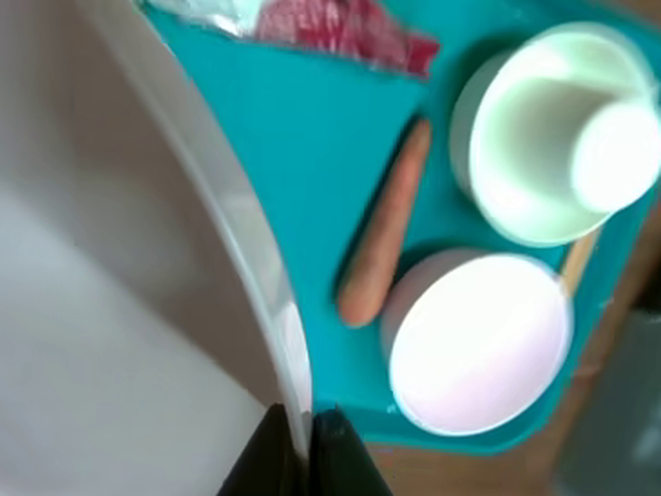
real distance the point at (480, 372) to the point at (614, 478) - 6in.
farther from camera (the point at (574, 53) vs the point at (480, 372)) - The point at (480, 372).
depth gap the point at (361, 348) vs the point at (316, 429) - 12in.
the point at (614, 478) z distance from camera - 17in.
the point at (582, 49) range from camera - 12in.
